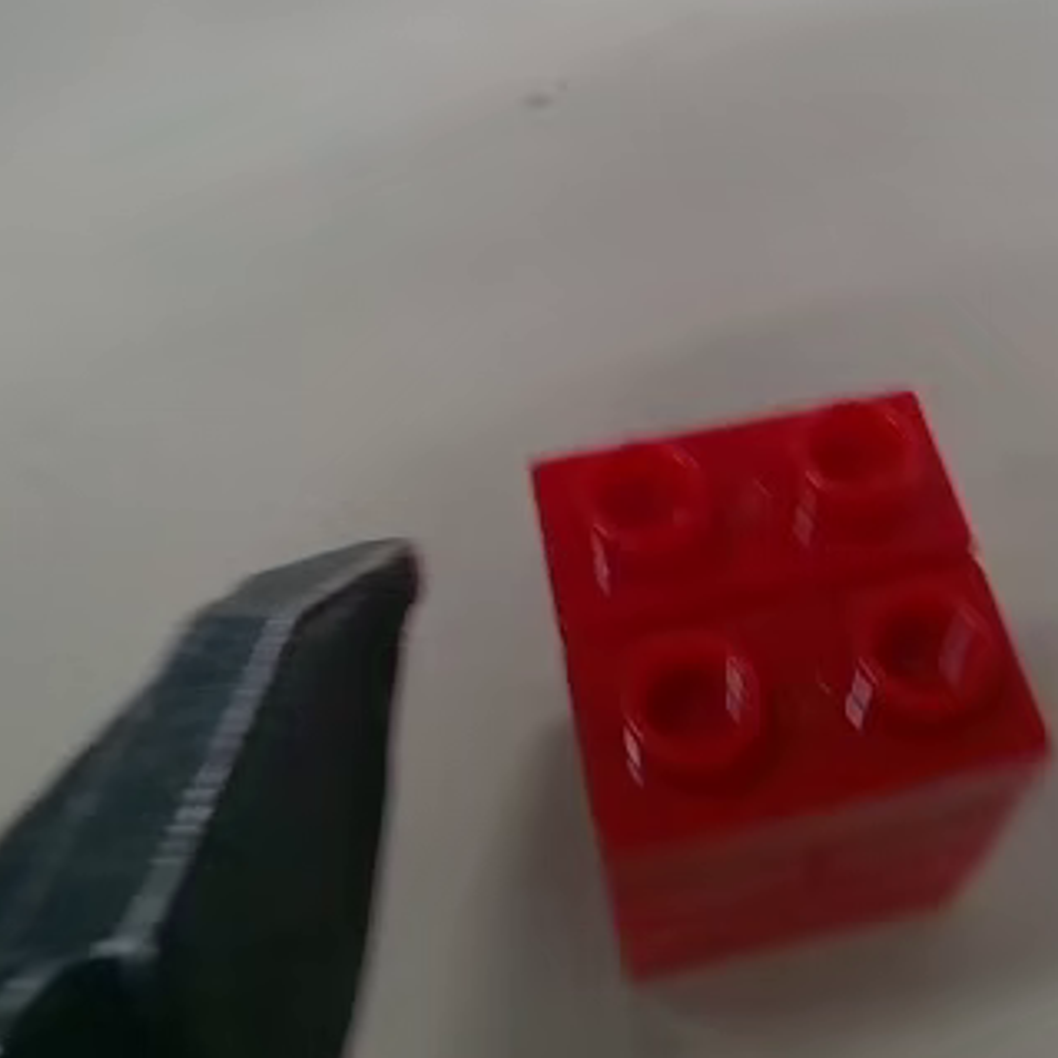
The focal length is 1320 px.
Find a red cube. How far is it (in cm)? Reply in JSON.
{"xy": [784, 664], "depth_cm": 9.7}
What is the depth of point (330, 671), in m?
0.083
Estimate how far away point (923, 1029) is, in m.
0.106
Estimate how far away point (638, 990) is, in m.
0.107
